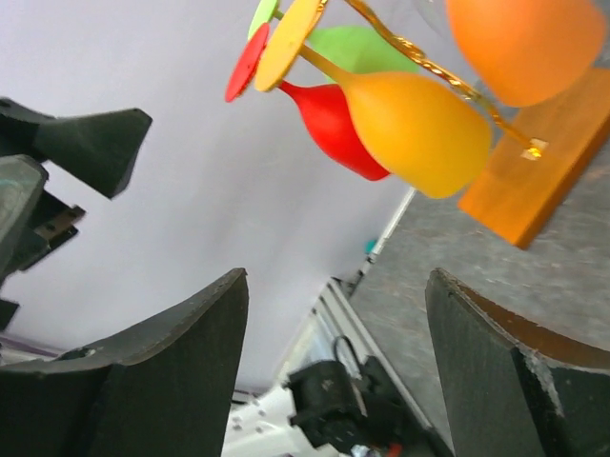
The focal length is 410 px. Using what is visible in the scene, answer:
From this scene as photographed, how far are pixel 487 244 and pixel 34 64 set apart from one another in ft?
2.015

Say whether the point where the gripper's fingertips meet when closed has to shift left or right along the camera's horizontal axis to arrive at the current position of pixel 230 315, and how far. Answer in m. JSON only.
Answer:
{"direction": "left", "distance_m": 0.034}

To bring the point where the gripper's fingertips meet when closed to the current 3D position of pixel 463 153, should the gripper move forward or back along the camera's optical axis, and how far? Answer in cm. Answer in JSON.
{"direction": "forward", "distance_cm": 15.2}

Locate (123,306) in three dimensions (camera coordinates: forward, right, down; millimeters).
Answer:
(706, -297, 128)

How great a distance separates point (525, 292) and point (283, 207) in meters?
0.410

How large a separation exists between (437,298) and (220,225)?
1.951ft

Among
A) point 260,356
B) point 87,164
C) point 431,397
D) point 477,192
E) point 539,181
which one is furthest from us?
point 260,356

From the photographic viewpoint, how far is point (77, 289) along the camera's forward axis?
0.677 metres

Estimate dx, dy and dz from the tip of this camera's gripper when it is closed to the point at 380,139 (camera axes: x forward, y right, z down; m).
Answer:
(0.150, 0.044, -0.083)

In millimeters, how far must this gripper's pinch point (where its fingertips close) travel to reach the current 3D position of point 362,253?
645

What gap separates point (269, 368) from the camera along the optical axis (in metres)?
0.837

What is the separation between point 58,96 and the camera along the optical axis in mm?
569

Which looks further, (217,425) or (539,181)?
(539,181)

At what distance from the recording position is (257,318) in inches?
30.54

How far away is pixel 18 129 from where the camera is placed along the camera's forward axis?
29.0 centimetres

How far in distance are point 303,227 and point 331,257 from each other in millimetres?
86

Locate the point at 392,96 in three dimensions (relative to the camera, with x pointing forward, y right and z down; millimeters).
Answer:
(287, 62, -93)

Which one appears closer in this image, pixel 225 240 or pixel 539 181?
pixel 539 181

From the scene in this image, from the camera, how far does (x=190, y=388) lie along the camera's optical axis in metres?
0.094

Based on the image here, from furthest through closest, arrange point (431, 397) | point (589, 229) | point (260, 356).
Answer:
point (260, 356) > point (431, 397) > point (589, 229)

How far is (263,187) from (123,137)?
1.334ft

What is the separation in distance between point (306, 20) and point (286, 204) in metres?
0.477

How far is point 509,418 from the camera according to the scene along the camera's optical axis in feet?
0.239

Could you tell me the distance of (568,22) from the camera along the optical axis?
0.824 ft

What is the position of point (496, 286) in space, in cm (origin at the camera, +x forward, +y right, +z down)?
(46.2, 22.3, 6.7)

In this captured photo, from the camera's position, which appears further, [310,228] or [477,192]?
[310,228]

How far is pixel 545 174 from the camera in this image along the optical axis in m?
0.435
